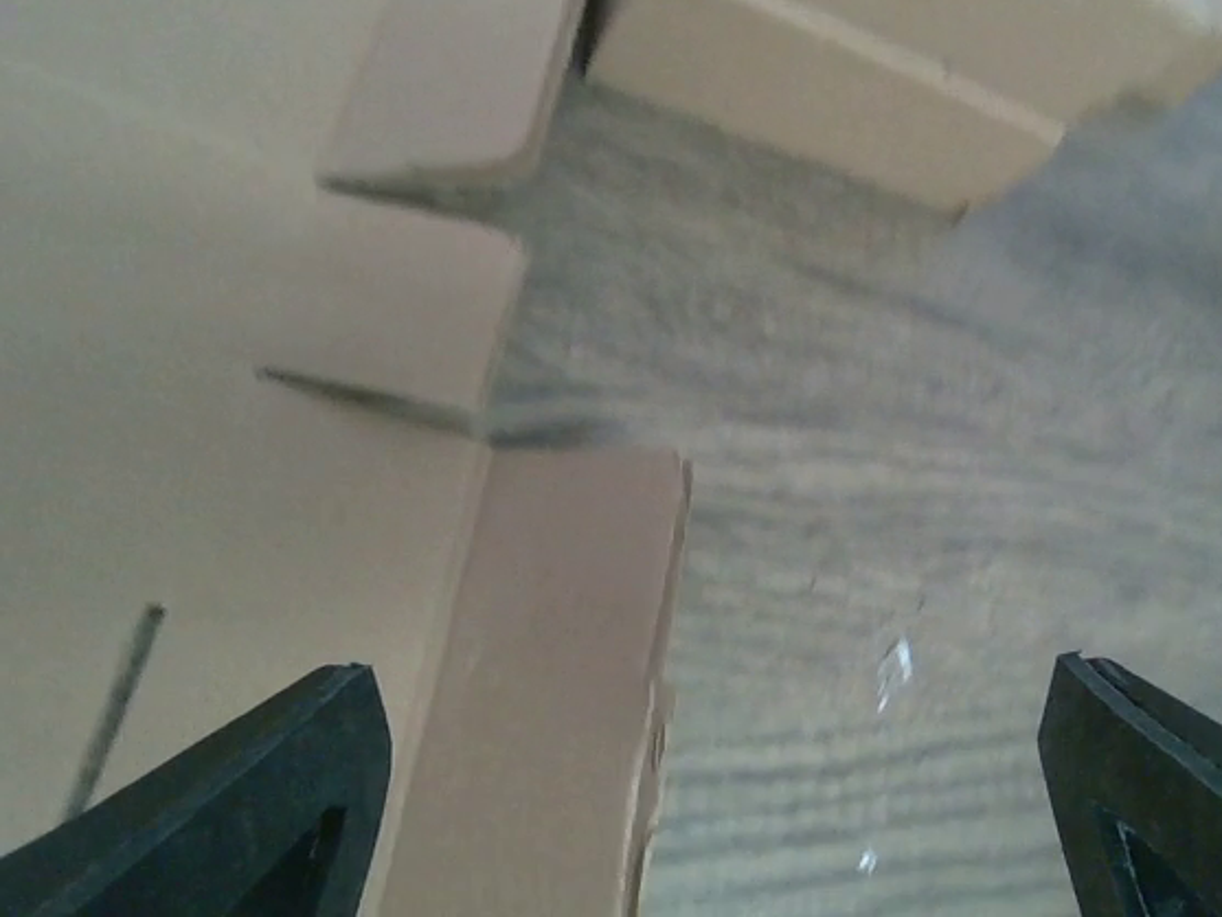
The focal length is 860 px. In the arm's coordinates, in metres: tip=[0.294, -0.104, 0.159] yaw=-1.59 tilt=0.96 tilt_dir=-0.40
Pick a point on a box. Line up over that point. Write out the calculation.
Box: pixel (303, 531)
Spot straight below the gripper: (448, 755)
Gap right in the picture: about -0.041 m
Gap up in the picture: about 0.052 m
Picture right, in the arm's axes = (cos(yaw), sin(yaw)) = (cos(-1.59), sin(-1.59)) = (-0.019, -1.000)
Picture up, in the arm's axes = (-sin(yaw), cos(yaw)) = (1.000, -0.019)
Move = gap right * picture right + gap up * picture up = -0.041 * (-0.019, -1.000) + 0.052 * (1.000, -0.019) = (0.053, 0.040) m
Goal = tip + move = (0.294, -0.104) + (0.053, 0.040) = (0.347, -0.064) m
Distance to move = sqrt(0.053^2 + 0.040^2) = 0.066 m
Lined up before moving (within 0.02 m)? 0.066 >= 0.02, so no
